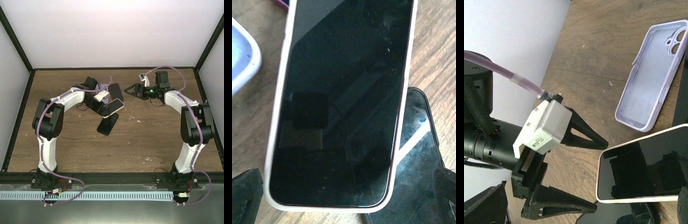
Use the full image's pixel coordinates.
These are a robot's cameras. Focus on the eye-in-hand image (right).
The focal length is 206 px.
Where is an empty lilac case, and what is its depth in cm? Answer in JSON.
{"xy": [654, 73], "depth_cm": 28.7}
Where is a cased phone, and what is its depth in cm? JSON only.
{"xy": [651, 163], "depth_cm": 23.1}
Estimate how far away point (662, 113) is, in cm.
26.3
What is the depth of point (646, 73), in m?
0.300
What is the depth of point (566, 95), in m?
0.509
